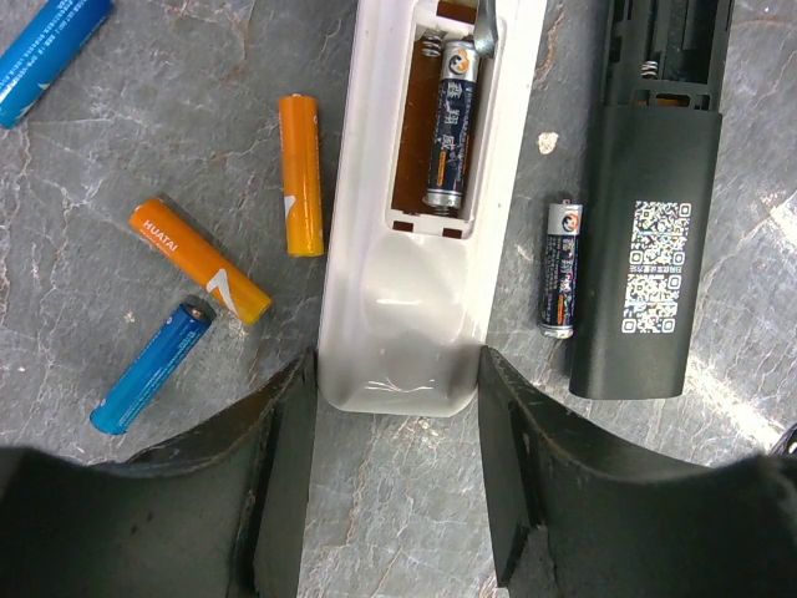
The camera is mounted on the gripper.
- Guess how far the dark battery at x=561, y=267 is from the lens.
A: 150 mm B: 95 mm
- A
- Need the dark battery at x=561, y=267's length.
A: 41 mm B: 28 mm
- A
